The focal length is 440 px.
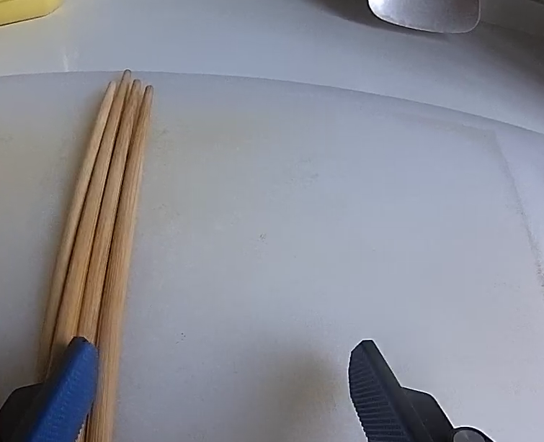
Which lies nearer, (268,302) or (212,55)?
(268,302)

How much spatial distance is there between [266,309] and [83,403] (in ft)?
0.213

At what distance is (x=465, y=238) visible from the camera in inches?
6.64

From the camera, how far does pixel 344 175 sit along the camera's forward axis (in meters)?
0.187

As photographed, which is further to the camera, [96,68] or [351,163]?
[96,68]

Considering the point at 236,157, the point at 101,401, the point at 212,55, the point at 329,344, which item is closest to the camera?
the point at 101,401

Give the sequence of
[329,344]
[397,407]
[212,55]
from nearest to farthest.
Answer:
[397,407] < [329,344] < [212,55]

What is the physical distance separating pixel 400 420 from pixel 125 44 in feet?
0.987

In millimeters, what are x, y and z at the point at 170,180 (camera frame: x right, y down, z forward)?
(-42, -17, 179)

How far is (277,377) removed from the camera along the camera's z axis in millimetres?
126

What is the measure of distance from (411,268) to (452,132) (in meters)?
0.099

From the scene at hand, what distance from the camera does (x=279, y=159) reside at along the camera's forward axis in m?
0.192

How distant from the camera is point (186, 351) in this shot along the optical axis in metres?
0.129

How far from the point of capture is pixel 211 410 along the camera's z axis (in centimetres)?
11.7

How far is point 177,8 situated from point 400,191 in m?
0.268

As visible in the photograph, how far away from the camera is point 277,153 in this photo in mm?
195

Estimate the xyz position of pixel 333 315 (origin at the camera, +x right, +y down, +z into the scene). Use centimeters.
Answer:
(2.1, 3.1, 14.2)

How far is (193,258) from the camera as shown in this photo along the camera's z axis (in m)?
0.153

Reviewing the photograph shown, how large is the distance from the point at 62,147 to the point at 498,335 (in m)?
0.204

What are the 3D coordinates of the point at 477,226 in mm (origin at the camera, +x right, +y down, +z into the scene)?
(87, 1, 174)

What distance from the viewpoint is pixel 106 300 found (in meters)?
0.134

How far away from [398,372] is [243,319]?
0.171 ft
